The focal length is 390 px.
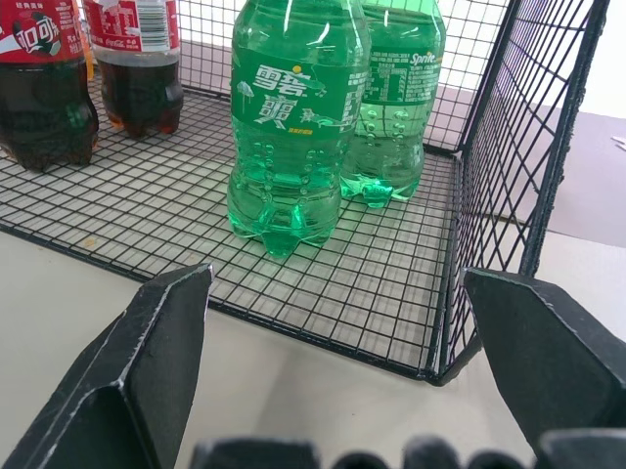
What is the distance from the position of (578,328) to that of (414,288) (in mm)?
140

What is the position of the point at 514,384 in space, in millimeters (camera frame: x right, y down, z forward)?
(44, 32, 82)

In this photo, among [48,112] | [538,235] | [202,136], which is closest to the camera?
[538,235]

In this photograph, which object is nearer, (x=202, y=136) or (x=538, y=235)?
(x=538, y=235)

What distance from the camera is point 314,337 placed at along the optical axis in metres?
0.17

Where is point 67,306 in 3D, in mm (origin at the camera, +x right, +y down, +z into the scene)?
(-103, 32, 164)

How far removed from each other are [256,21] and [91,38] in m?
0.17

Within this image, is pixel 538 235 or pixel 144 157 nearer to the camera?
pixel 538 235

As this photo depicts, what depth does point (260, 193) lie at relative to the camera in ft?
0.62

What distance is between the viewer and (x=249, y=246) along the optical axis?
21.5cm

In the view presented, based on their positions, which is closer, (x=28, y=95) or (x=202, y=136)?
(x=28, y=95)

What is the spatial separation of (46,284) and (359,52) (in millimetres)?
169

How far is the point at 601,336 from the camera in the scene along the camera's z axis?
6.5cm

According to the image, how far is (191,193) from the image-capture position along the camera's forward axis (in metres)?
0.25

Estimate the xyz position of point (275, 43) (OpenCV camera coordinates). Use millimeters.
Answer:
(-13, -75, 153)

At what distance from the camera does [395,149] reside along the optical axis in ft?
0.79

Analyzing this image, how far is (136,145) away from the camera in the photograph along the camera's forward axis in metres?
0.30

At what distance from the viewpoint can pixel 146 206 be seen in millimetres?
232

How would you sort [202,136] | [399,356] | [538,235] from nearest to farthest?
[538,235] → [399,356] → [202,136]

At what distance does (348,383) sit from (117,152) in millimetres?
237

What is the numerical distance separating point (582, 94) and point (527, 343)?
0.237 ft

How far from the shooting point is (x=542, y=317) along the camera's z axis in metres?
0.07

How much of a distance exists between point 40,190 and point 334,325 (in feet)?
0.64
